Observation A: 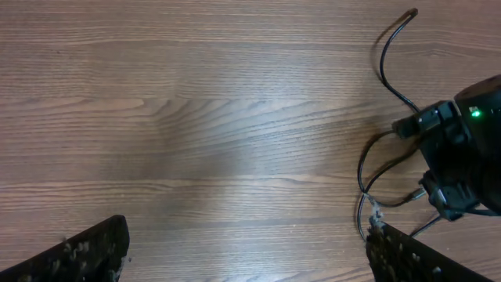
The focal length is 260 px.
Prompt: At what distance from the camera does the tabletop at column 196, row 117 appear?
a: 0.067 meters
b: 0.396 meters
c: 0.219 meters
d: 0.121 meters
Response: b: 0.396 meters

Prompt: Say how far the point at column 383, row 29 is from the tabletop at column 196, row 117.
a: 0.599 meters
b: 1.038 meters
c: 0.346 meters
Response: c: 0.346 meters

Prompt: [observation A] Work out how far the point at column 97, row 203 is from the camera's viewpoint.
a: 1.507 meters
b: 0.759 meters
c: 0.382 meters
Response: c: 0.382 meters

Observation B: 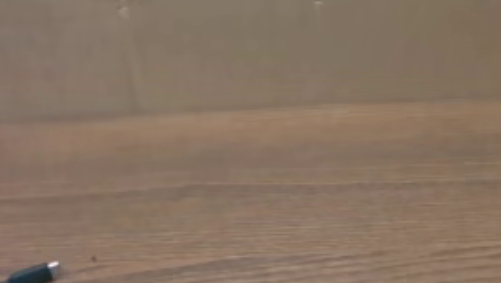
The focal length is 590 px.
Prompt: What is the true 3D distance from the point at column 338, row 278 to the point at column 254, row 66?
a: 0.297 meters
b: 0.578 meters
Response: a: 0.297 meters

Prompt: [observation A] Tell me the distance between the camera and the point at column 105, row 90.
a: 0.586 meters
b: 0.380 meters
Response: b: 0.380 meters

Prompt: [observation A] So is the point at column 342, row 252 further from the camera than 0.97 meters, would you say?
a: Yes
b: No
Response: b: No

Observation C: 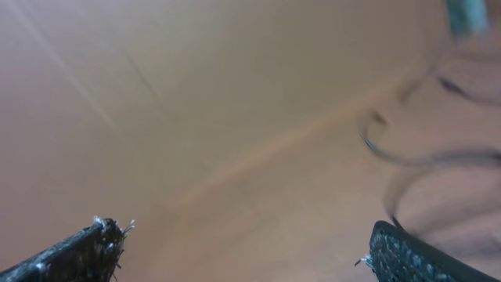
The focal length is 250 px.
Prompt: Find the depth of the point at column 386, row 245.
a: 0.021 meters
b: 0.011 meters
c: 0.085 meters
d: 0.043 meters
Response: c: 0.085 meters

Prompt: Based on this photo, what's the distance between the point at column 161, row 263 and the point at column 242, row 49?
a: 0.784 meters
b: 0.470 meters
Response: b: 0.470 meters

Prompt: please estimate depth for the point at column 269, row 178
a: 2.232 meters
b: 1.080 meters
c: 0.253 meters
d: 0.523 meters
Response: d: 0.523 meters

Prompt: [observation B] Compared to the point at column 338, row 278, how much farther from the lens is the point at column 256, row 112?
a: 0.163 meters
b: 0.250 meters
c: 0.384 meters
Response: b: 0.250 meters

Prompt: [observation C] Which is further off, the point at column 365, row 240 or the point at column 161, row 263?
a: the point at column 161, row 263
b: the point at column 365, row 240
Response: a: the point at column 161, row 263

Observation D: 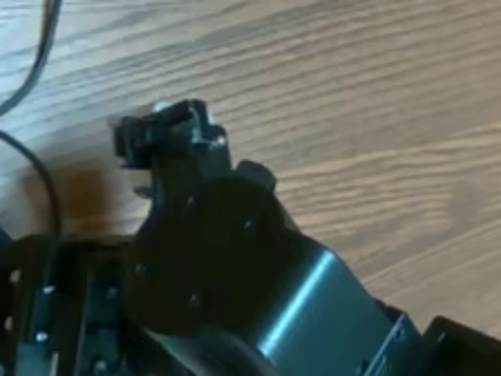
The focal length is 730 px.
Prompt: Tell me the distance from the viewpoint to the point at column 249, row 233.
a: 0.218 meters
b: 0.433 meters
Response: a: 0.218 meters

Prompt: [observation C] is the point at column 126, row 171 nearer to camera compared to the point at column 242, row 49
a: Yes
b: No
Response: b: No

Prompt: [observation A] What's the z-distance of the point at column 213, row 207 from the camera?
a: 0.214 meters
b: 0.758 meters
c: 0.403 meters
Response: c: 0.403 meters

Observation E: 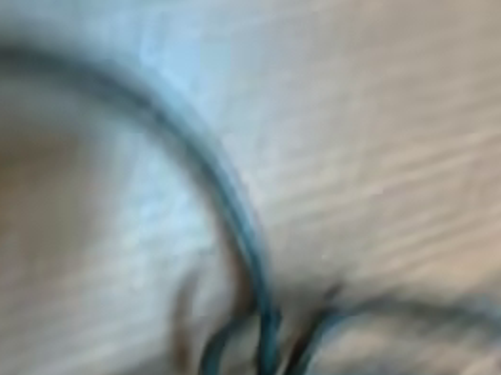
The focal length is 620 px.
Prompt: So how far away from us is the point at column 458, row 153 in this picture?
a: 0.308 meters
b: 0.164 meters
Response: b: 0.164 meters

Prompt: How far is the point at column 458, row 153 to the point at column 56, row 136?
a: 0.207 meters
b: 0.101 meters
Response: b: 0.101 meters

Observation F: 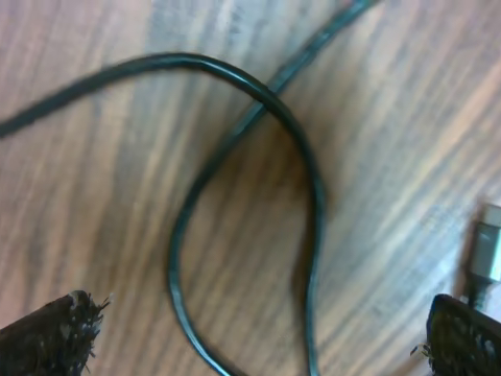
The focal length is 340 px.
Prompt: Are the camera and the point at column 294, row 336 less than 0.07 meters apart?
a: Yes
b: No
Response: b: No

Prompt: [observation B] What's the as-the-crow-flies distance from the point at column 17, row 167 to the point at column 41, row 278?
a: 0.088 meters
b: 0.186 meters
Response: b: 0.186 meters

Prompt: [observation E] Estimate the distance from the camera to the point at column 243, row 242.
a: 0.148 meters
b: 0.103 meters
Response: a: 0.148 meters

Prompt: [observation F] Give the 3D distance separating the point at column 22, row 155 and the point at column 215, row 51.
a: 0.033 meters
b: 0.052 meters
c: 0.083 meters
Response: c: 0.083 meters

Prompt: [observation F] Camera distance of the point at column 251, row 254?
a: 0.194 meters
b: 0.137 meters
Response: b: 0.137 meters

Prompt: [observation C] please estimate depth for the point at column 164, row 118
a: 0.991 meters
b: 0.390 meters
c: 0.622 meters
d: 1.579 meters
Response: c: 0.622 meters

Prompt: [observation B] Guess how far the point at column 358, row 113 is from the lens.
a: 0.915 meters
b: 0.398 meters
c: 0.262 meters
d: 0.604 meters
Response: d: 0.604 meters

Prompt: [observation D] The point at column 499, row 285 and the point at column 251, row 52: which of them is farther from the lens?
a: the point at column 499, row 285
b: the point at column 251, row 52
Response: a: the point at column 499, row 285

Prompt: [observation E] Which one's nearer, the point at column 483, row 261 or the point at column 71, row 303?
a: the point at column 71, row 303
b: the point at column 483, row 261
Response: a: the point at column 71, row 303

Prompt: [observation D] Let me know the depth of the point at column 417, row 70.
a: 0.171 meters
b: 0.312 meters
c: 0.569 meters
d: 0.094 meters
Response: c: 0.569 meters

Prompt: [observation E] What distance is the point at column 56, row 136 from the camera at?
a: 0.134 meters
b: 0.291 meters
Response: a: 0.134 meters

